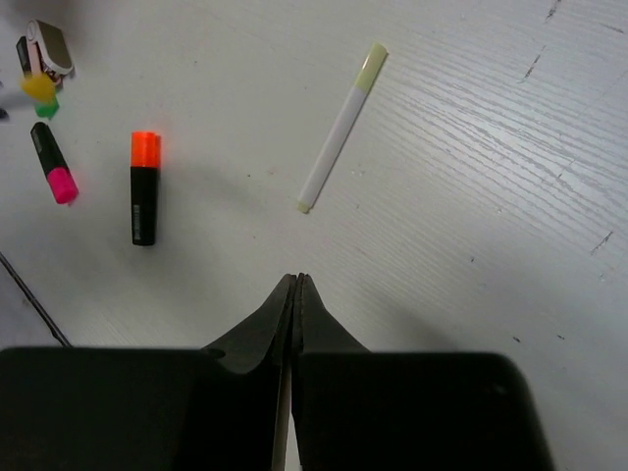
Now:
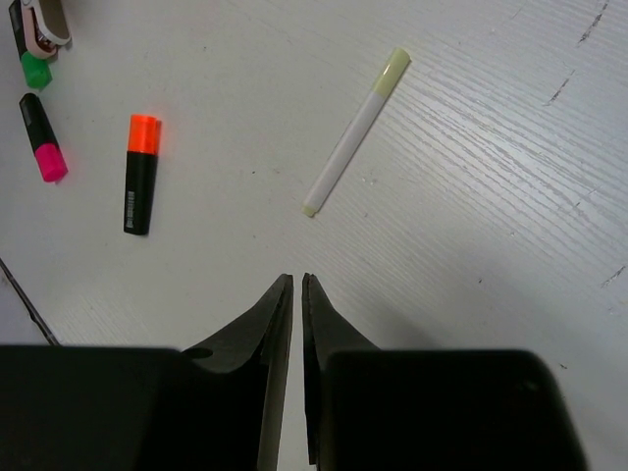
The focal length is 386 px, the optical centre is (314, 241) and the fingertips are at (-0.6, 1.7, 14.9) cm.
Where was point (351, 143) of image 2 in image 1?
[338, 138]
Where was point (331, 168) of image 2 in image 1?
[320, 164]
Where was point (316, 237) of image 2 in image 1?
[312, 232]
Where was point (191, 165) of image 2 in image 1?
[191, 174]
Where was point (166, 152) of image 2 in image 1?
[166, 164]
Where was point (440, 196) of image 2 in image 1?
[426, 181]
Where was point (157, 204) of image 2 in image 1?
[161, 215]
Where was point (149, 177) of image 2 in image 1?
[152, 189]
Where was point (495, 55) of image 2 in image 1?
[467, 39]
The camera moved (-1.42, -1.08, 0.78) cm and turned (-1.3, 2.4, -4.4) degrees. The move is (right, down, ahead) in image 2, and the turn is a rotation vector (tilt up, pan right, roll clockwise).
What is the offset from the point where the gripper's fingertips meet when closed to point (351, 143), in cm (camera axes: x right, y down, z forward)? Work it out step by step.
In image 1: (338, 138)
Lens distortion: small
Without the rotation = (338, 138) rotated by (1.3, -2.4, 4.4) degrees = (330, 130)
Parallax in x = 330 − 351 = -21 px
Pixels from centre = 330 − 314 = 16 px
Depth = (focal length × move right − pixels from centre × move ahead) / parallax = (386 × (-1.42) − 16 × 0.78) / (-21) = (-548.12 − 12.48) / (-21) = -560.6 / (-21) = 26.7 cm
Right of the camera = (x − centre x) × depth / focal length = (351 − 314) × 26.7 / 386 = 2.6 cm
Down from the camera = (y − centre y) × depth / focal length = (143 − 241) × 26.7 / 386 = -6.8 cm
From the fingertips = (right, down, depth) − fingertips = (2.6, -6.8, 26.7) − (-0.6, 1.7, 14.9) = (3.2, -8.5, 11.8) cm
Between the fingers? no
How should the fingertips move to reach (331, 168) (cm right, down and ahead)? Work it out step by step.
In image 1: (320, 164)
Lens distortion: small
Without the rotation = (320, 164) rotated by (1.3, -2.4, 4.4) degrees = (310, 155)
Parallax in x = 310 − 331 = -21 px
Pixels from centre = 310 − 314 = -4 px
Depth = (focal length × move right − pixels from centre × move ahead) / parallax = (386 × (-1.42) − (-4) × 0.78) / (-21) = (-548.12 − (-3.12)) / (-21) = -545 / (-21) = 26.0 cm
Right of the camera = (x − centre x) × depth / focal length = (331 − 314) × 26.0 / 386 = 1.1 cm
Down from the camera = (y − centre y) × depth / focal length = (168 − 241) × 26.0 / 386 = -4.9 cm
From the fingertips = (right, down, depth) − fingertips = (1.1, -4.9, 26.0) − (-0.6, 1.7, 14.9) = (1.7, -6.6, 11.1) cm
Between the fingers? no
